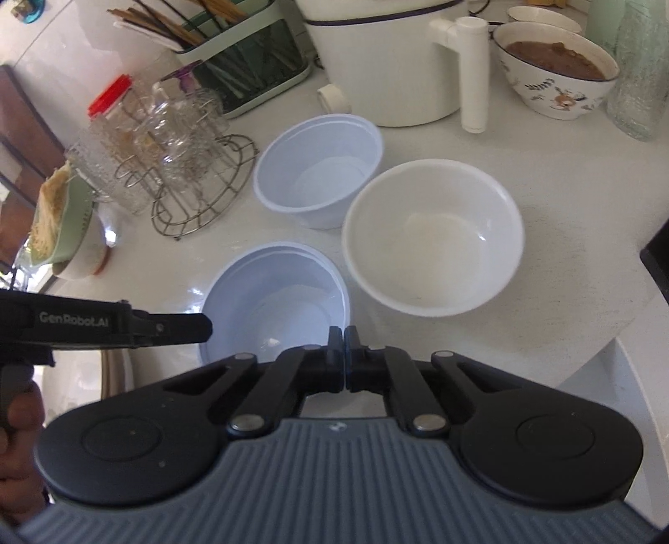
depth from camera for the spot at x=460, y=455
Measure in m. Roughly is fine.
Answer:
0.04 m
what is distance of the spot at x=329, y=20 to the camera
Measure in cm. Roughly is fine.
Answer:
21 cm
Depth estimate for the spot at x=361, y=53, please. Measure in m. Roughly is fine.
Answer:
0.24 m
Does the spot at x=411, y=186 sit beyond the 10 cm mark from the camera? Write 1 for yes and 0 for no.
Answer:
1
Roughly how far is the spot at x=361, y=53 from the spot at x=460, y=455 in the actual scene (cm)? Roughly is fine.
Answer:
29 cm
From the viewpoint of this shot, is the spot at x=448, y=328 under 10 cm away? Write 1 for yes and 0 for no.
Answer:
0
